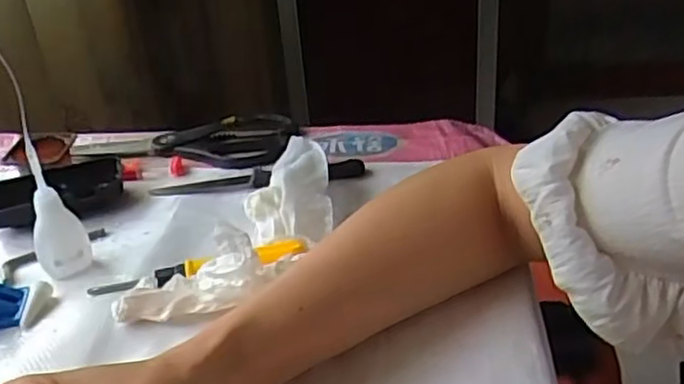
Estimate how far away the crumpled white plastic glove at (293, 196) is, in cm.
53.3
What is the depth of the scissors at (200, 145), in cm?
65.4
